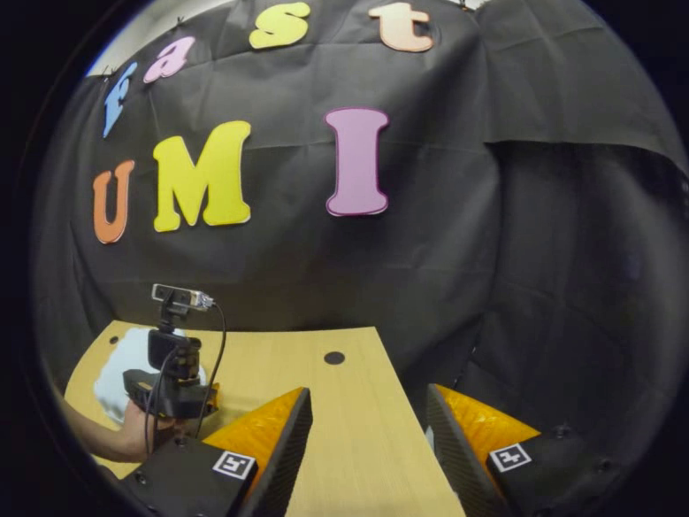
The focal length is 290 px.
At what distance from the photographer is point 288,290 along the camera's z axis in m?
0.830

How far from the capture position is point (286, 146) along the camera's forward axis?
75.2 cm

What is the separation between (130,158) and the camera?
69.4 centimetres

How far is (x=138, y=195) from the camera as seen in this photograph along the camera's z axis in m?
0.723

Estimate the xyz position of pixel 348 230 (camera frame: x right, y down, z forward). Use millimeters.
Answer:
(13, -90, 809)

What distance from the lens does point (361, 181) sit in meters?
0.767

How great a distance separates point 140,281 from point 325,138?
0.748 meters

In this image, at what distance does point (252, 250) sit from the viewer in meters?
0.794

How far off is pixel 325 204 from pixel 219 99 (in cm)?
50.2

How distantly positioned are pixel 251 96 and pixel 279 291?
0.671 meters

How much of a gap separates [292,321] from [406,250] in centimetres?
41.8

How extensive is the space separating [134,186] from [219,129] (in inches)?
13.19

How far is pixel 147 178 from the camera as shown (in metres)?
0.721

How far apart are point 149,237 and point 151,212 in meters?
0.086

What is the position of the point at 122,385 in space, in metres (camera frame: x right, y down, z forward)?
(-0.439, 0.258, 0.383)

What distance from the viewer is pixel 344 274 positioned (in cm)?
83.4

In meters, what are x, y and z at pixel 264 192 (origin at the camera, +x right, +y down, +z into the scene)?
(-0.222, -0.212, 0.772)

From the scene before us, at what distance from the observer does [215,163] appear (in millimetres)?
732
